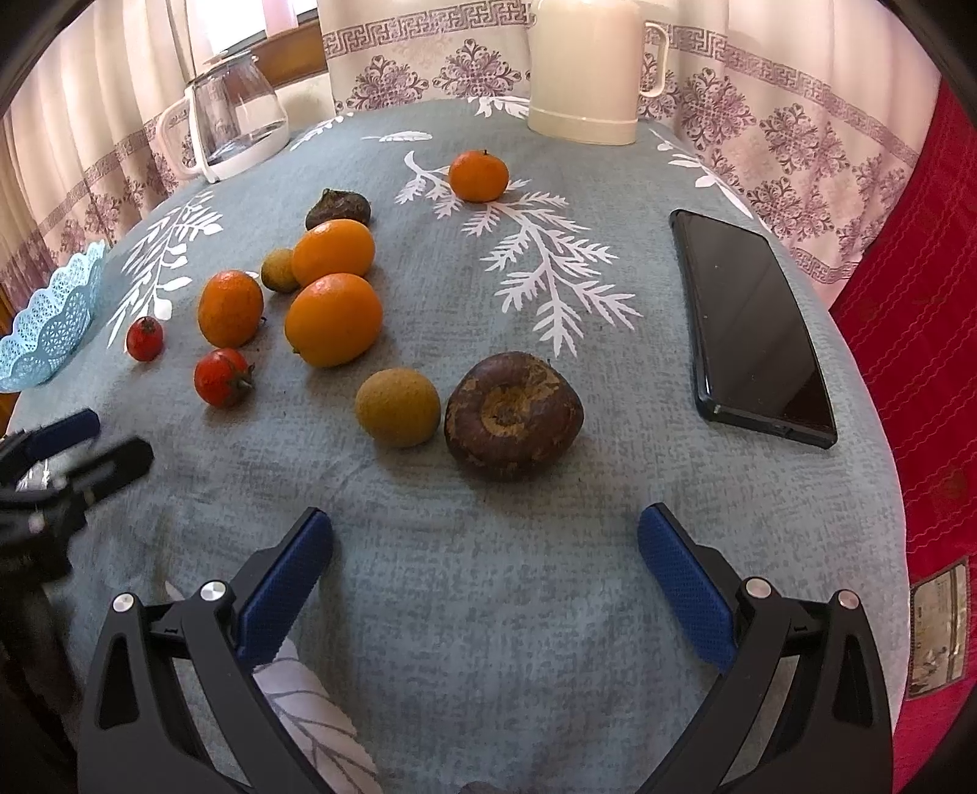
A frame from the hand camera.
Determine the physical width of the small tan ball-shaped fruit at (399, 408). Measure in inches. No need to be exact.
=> 1 in.
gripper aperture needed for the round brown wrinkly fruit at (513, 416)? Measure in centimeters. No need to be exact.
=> 4 cm.
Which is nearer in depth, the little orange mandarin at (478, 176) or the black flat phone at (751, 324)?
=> The black flat phone.
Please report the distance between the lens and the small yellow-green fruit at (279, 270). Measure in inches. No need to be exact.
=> 7 in.
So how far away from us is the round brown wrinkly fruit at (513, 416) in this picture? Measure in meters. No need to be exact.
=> 0.11 m.
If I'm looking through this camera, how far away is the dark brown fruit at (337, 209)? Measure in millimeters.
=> 200 mm.
